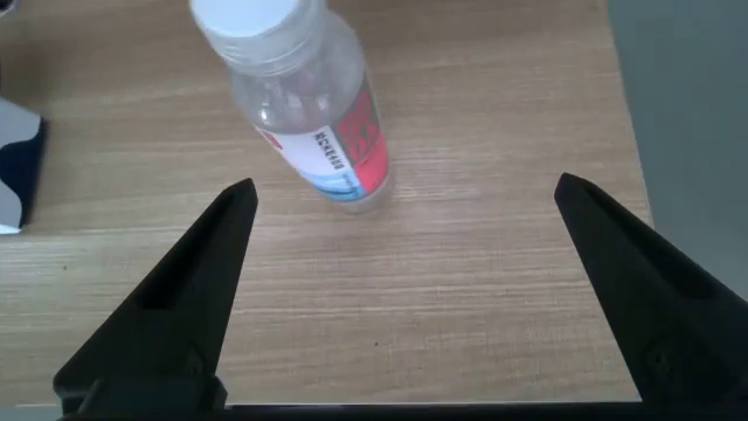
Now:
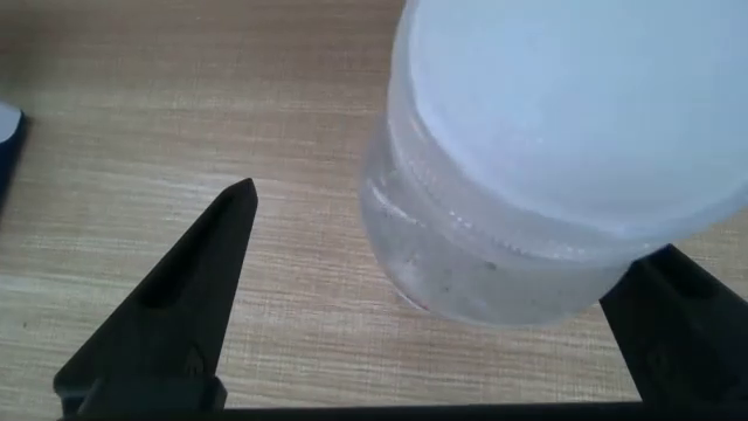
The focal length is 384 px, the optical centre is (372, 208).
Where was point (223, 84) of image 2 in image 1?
[192, 76]
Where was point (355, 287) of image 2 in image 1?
[304, 206]
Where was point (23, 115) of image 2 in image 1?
[43, 119]
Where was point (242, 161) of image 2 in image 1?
[212, 130]
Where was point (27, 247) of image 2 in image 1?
[62, 213]
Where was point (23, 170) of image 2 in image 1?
[50, 159]
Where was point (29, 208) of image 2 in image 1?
[59, 186]
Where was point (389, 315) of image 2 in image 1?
[330, 222]
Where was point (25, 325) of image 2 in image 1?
[69, 266]
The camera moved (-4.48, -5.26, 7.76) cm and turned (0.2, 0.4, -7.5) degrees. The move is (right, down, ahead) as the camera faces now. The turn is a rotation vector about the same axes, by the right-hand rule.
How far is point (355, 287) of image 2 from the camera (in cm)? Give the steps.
Match in image 1: (304, 206)
Lens distortion: small
With the camera's turn undone = (304, 206) rotated by (-0.2, -0.4, 7.5) degrees = (302, 198)
Disparity in y = 198 - 287 = -89 px
Pixels from centre = 198 - 208 = -10 px
Depth = (focal length * move down - pixels from centre * move ahead) / disparity = (384 * (-5.26) - (-10) * 7.76) / (-89) = (-2019.84 - (-77.6)) / (-89) = -1942.24 / (-89) = 21.8 cm
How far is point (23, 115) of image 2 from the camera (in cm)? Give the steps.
Match in image 1: (43, 119)
Lens distortion: small
With the camera's turn undone = (43, 119) rotated by (-0.2, -0.4, 7.5) degrees = (53, 77)
Disparity in y = 77 - 115 = -38 px
Pixels from centre = 77 - 208 = -131 px
Depth = (focal length * move down - pixels from centre * move ahead) / disparity = (384 * (-5.26) - (-131) * 7.76) / (-38) = (-2019.84 - (-1016.56)) / (-38) = -1003.28 / (-38) = 26.4 cm
